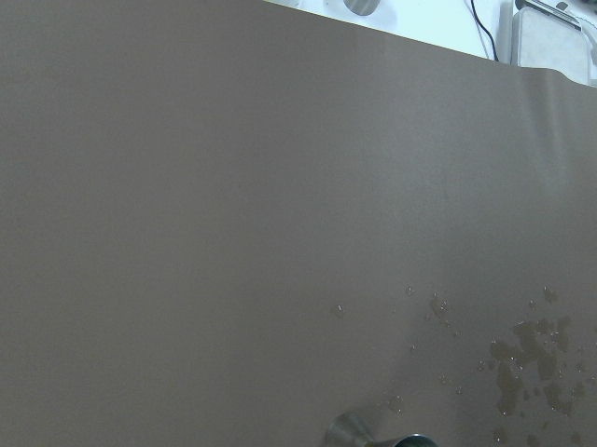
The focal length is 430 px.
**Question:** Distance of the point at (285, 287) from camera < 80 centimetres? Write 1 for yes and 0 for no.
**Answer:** 1

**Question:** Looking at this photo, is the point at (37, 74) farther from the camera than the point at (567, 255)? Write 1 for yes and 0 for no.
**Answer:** 0

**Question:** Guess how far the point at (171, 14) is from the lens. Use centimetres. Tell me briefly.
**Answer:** It's 44.4 centimetres away.

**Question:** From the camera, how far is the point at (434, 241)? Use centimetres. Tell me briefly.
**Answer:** About 45.9 centimetres.

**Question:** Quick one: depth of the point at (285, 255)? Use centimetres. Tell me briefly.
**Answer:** Somewhere near 41.0 centimetres.

